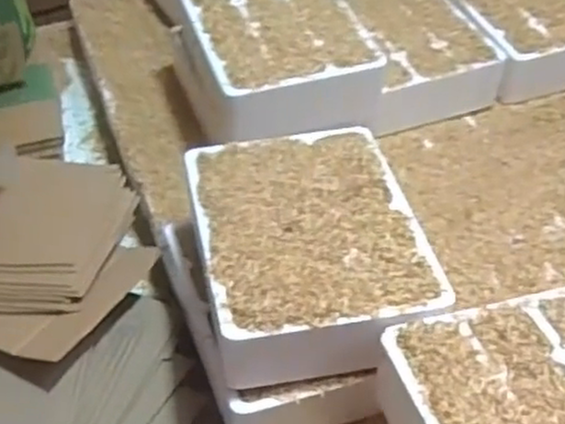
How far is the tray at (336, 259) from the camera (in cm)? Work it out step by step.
Opposite edges: (294, 135), (342, 377)
Physical size ≈ 22.0 cm
Size in the image = √((342 - 294)² + (377 - 135)²) = 247 px
Focal length ≈ 720 px
Distance = focal length · physical size / size in the image = 720 · 22.0 / 247 = 64.1 cm
